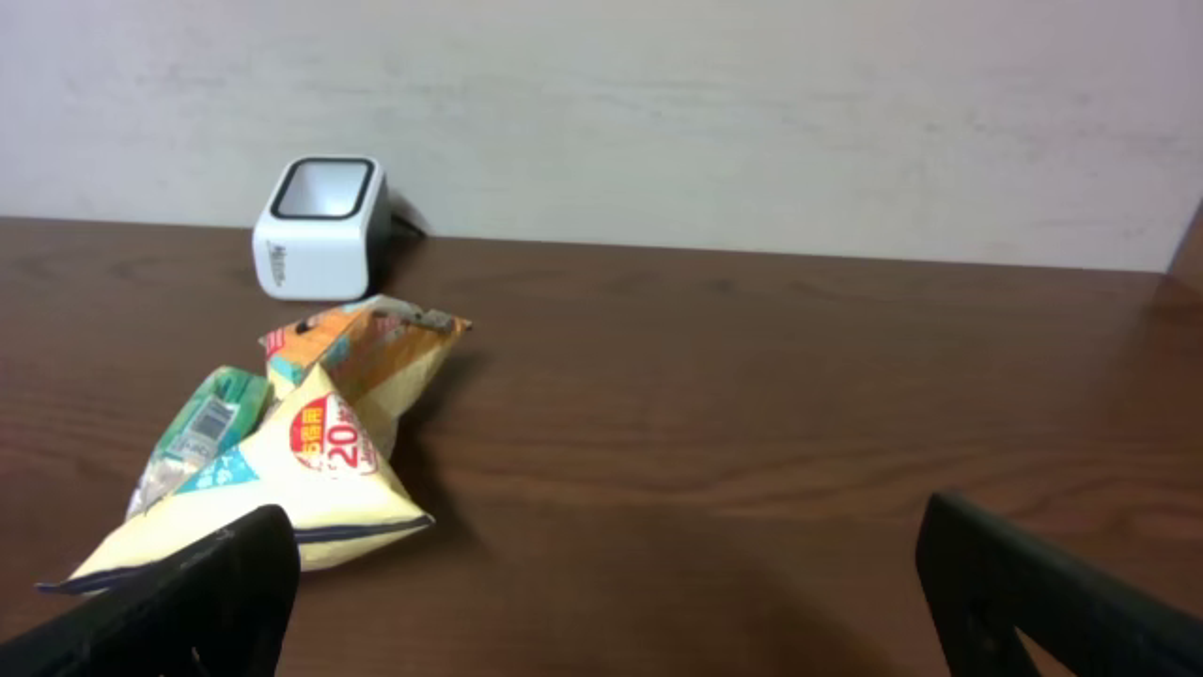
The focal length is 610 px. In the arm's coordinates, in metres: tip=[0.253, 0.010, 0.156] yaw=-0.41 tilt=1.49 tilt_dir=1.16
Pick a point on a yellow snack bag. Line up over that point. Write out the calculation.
Yellow snack bag: pixel (331, 461)
Where the gripper would land: below the picture
Gap right in the picture ≈ -0.100 m
Gap up in the picture ≈ 0.111 m
Picture right, in the arm's axes = (cos(yaw), sin(yaw)) = (cos(-0.41), sin(-0.41)) = (0.917, -0.399)
Picture up, in the arm's axes = (-sin(yaw), cos(yaw)) = (0.399, 0.917)
Move = gap right * picture right + gap up * picture up = -0.100 * (0.917, -0.399) + 0.111 * (0.399, 0.917) = (-0.047, 0.142) m
New position = tip + move = (0.253, 0.010) + (-0.047, 0.142) = (0.206, 0.152) m
Distance to move = sqrt((-0.047)^2 + 0.142^2) = 0.150 m
Lined up before the move (within 0.02 m)? 0.150 >= 0.02, so no
